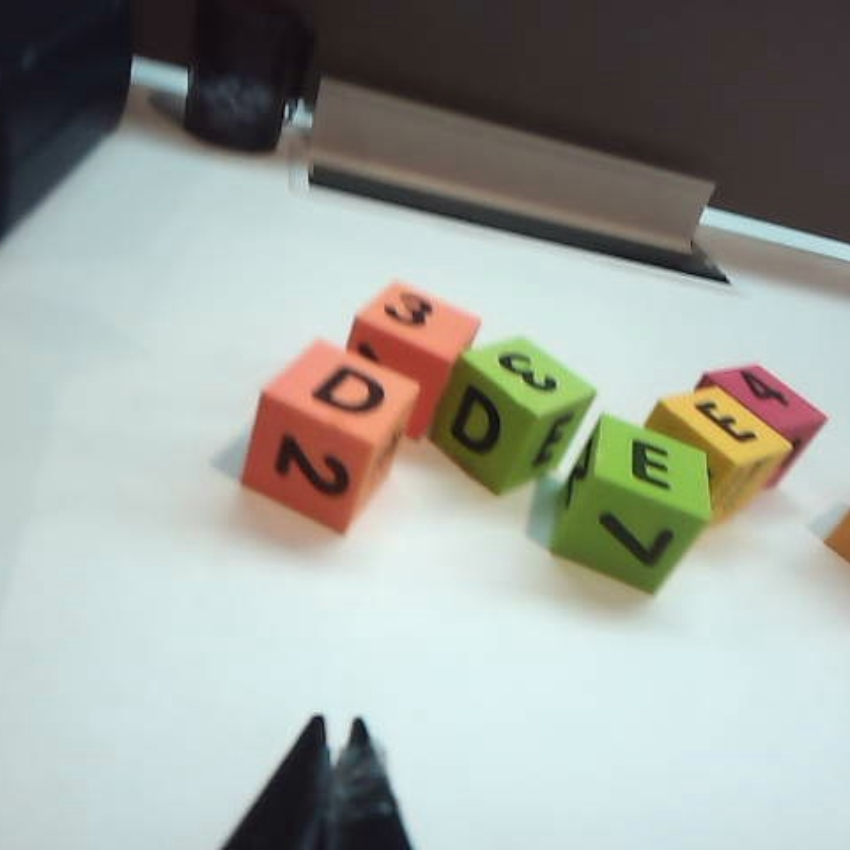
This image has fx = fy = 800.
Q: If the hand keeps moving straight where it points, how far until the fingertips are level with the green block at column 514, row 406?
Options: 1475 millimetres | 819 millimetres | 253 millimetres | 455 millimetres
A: 253 millimetres
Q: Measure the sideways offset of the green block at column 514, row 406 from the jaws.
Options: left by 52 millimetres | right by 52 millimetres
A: right by 52 millimetres
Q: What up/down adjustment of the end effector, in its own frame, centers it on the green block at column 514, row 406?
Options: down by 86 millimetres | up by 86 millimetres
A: down by 86 millimetres
